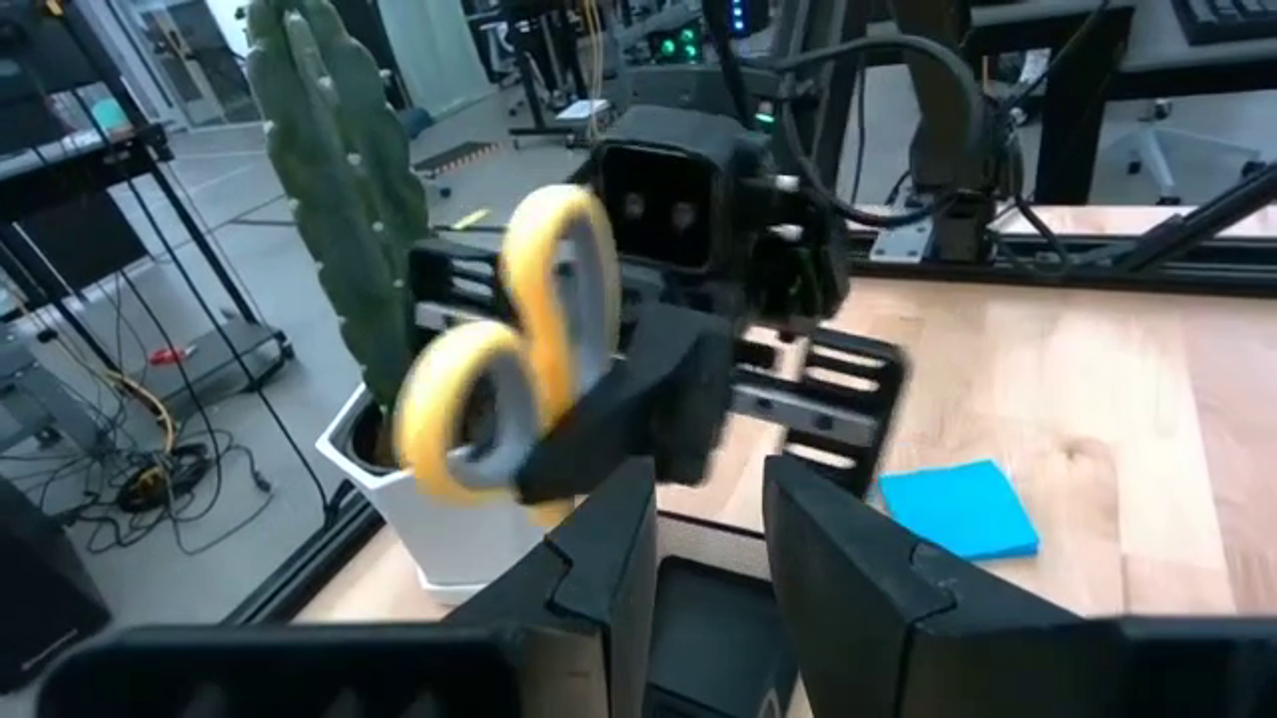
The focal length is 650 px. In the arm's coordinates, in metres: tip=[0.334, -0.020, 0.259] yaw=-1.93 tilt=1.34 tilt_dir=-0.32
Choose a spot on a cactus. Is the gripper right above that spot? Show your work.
Cactus: at (340, 170)
Spot straight below the gripper: below the picture
Offset right in the picture ≈ -0.150 m
Offset up in the picture ≈ 0.211 m
Picture right, in the arm's axes = (cos(yaw), sin(yaw)) = (cos(-1.93), sin(-1.93)) = (-0.352, -0.936)
Picture up, in the arm's axes = (-sin(yaw), cos(yaw)) = (0.936, -0.352)
Move = offset right · picture right + offset up · picture up = -0.150 · (-0.352, -0.936) + 0.211 · (0.936, -0.352) = (0.250, 0.066) m
Goal = tip + move = (0.334, -0.020) + (0.250, 0.066) = (0.584, 0.046) m
Distance to move = √(0.250² + 0.066²) = 0.259 m
Lined up (within 0.02 m)? 0.259 ≥ 0.02, so no
